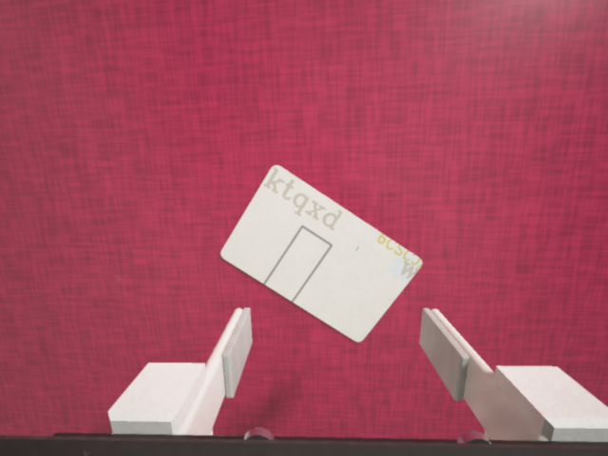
* **the surface at column 408, row 80 offset left or right of the fingertips:** 3.3 centimetres right
* **the card offset left or right of the fingertips:** 0.5 centimetres left
* **the surface at column 487, row 261 offset left or right of the fingertips:** 7.6 centimetres right
